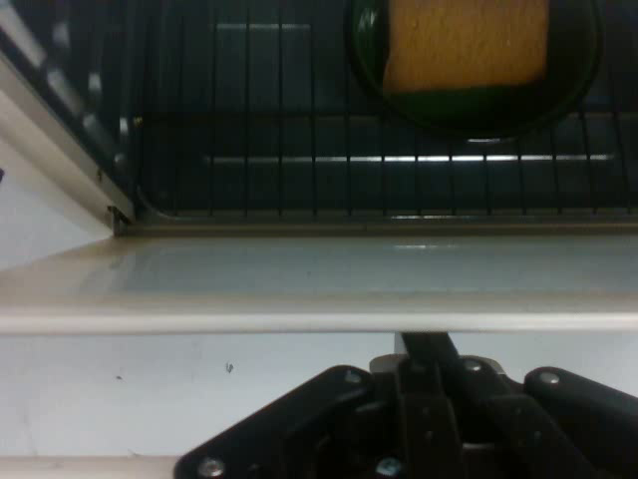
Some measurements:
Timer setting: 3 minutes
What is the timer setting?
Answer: The timer is set to 3 minutes.
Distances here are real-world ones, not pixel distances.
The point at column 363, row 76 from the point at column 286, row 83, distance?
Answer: 8.8cm
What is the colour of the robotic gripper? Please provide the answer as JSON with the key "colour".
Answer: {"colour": "black"}
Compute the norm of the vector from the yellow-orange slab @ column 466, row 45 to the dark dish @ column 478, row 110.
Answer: 4.1cm
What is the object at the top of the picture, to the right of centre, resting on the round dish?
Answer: It is a yellow-orange slab with straight edges that resembles a slice of bread.
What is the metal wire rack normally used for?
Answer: It is normally used to support food or dishes while they are being heated.
